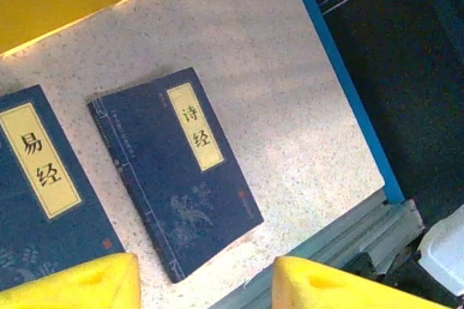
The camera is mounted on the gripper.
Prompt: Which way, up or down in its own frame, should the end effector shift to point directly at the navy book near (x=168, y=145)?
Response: down

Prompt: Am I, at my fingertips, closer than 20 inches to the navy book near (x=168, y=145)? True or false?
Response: true

